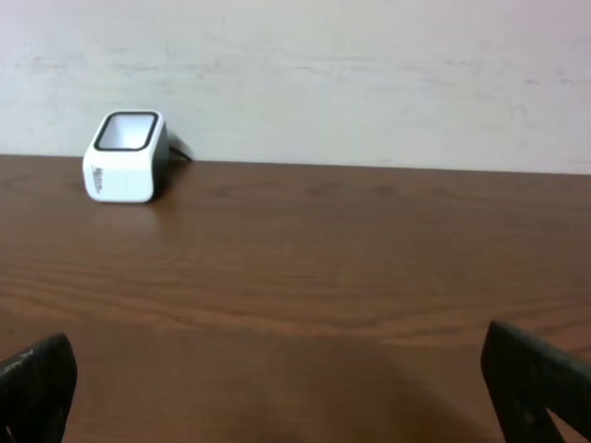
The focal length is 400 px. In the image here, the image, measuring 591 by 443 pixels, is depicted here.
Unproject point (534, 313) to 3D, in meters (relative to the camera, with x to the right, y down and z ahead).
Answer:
(0.200, 0.077, 0.346)

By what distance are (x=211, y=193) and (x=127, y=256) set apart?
0.509 feet

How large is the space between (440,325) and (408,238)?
0.130 meters

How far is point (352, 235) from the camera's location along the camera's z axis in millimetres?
442

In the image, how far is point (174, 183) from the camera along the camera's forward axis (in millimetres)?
547

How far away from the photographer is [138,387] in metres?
0.271

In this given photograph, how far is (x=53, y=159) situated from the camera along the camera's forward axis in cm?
61.2

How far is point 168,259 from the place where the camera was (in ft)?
1.305

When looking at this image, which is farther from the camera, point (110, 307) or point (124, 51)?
point (124, 51)

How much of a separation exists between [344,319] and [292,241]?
121mm

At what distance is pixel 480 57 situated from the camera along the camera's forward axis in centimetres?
52.5

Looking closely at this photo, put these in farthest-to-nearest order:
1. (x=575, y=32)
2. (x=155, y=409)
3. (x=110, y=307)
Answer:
(x=575, y=32) > (x=110, y=307) > (x=155, y=409)

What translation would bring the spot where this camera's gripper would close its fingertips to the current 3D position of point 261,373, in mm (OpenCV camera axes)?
(-18, 74, 190)

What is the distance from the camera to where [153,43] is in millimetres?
534

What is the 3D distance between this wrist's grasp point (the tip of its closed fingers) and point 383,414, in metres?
0.200

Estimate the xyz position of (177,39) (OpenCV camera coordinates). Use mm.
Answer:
(-160, -247, 530)

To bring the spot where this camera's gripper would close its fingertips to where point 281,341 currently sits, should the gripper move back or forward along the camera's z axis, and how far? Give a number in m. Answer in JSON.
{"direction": "forward", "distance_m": 0.215}

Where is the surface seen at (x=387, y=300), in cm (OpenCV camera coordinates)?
(7.9, 6.9, 35.4)

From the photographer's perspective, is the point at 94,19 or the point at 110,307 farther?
the point at 94,19

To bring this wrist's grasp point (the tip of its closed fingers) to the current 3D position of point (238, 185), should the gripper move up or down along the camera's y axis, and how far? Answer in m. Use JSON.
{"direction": "up", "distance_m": 0.084}

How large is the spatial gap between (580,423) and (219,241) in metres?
0.379

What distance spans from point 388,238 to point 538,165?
0.310 metres

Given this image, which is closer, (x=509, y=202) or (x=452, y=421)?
(x=452, y=421)

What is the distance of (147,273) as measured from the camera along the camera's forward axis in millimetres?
377

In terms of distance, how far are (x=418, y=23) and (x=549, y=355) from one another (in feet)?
1.708

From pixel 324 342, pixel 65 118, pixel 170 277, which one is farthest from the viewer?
pixel 65 118

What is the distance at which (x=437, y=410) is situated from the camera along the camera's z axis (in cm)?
26.5
